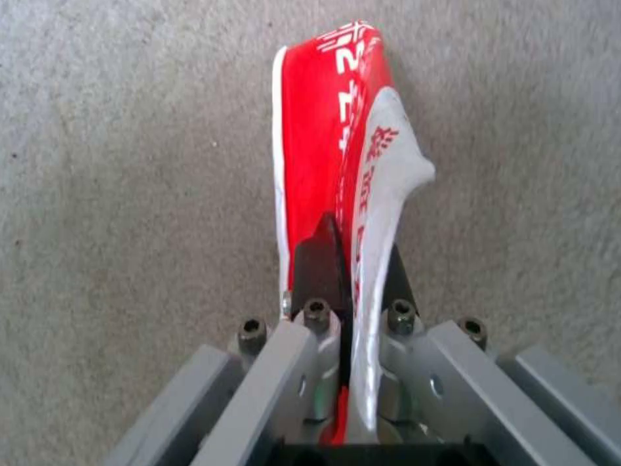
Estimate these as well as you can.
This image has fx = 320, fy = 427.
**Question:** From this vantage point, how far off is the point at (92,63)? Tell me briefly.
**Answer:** Approximately 198 millimeters.

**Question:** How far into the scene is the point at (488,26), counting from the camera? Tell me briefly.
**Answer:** Around 152 millimeters.

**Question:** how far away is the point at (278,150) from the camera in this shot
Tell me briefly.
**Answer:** About 157 millimeters from the camera.

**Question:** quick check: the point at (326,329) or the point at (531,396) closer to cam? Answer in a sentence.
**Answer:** Pretty sure it's the point at (531,396).

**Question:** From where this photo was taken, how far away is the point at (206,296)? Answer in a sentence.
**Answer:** The depth is 177 millimeters.

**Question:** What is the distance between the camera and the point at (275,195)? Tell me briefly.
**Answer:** 172 millimeters, roughly.

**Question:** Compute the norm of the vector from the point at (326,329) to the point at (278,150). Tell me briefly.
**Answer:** ~83 millimeters

